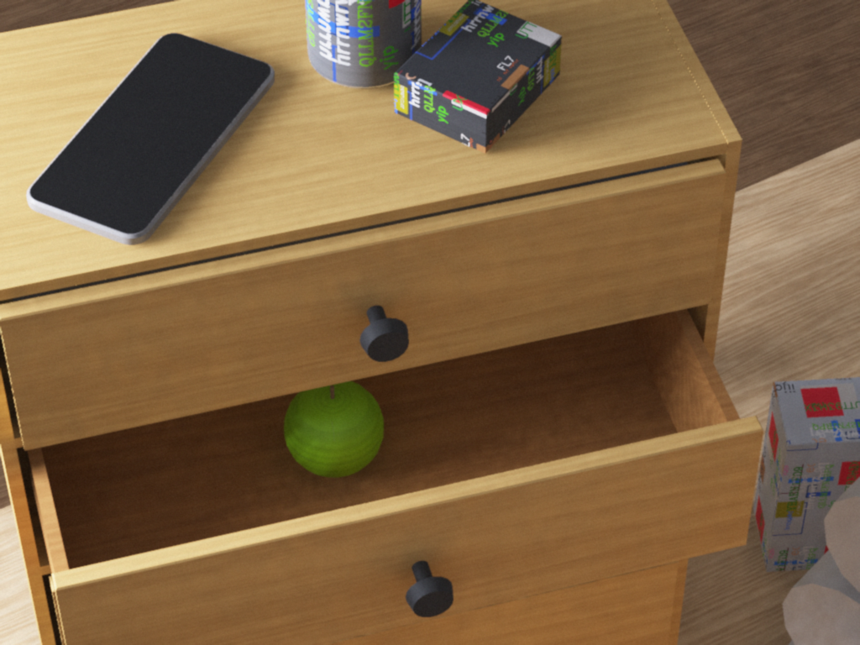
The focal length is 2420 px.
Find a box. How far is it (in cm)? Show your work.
Position in the image: (477, 75)
Endpoints: (427, 126), (526, 21)
Size in the image = sqrt((526 - 427)^2 + (126 - 21)^2) = 144 px
True size ≈ 8.5 cm
Depth = focal length * true size / size in the image = 2420 * 8.5 / 144 = 142.8 cm
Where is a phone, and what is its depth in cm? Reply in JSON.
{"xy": [151, 138], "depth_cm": 135.0}
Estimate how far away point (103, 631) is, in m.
1.352
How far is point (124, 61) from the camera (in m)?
1.406
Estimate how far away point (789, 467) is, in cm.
182.0
